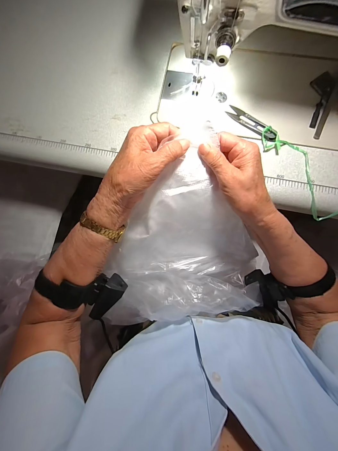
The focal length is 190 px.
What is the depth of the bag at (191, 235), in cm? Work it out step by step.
Edges: (182, 127), (181, 319)
Physical size: about 29.2 cm
Apparent size = sqrt((182 - 181)^2 + (319 - 127)^2) = 192 px
Depth = focal length * physical size / apparent size = 190 * 29.2 / 192 = 28.9 cm
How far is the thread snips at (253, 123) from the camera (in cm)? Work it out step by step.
Edges: (226, 110), (274, 141)
Physical size: about 10.3 cm
Apparent size = sqrt((274 - 226)^2 + (141 - 110)^2) = 57 px
Depth = focal length * physical size / apparent size = 190 * 10.3 / 57 = 34.3 cm
